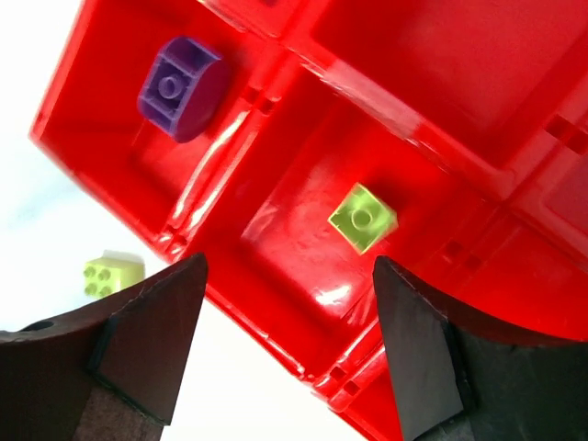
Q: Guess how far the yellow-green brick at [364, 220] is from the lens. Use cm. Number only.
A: 21.9
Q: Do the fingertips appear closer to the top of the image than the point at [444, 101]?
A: no
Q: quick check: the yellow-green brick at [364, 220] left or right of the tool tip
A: right
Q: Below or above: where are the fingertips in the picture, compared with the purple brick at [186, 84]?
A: below
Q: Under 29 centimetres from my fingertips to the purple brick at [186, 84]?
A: yes
